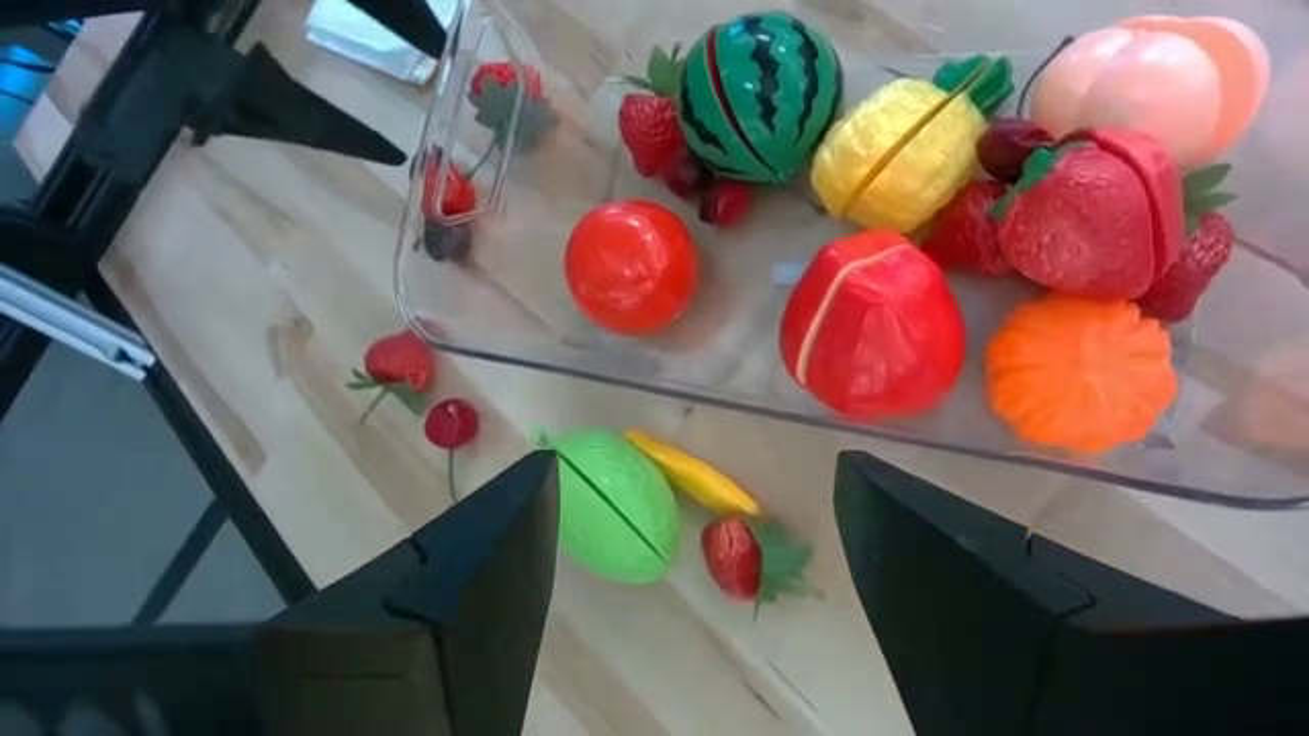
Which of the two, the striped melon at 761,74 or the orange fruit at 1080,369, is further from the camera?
The striped melon

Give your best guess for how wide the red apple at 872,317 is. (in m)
0.06 m

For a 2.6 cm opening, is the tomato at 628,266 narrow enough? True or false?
False

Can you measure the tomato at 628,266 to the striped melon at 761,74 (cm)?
8 cm

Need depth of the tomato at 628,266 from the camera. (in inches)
10 in

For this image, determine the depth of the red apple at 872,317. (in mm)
207 mm

